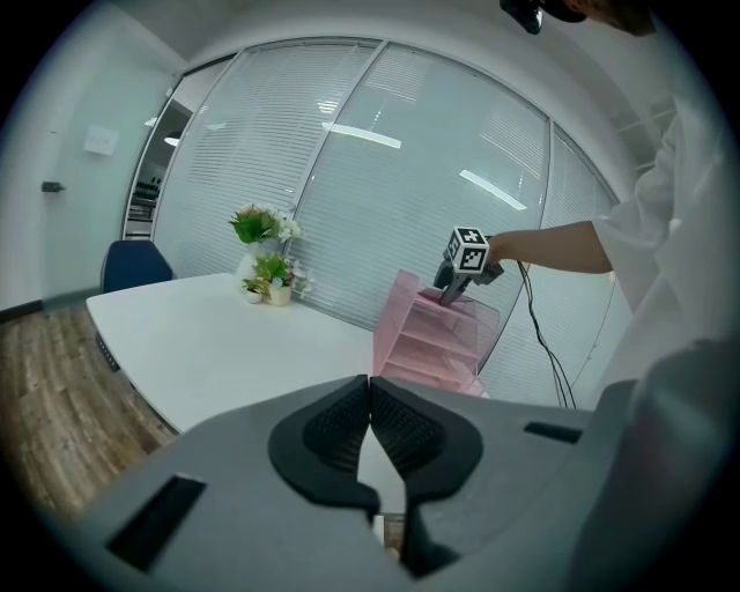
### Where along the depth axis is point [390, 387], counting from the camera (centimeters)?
9

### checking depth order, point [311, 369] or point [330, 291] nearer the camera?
point [311, 369]

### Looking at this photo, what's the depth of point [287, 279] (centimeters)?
60

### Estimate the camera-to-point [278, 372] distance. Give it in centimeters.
34

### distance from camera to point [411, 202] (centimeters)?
66

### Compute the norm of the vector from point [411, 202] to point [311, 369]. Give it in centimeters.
69

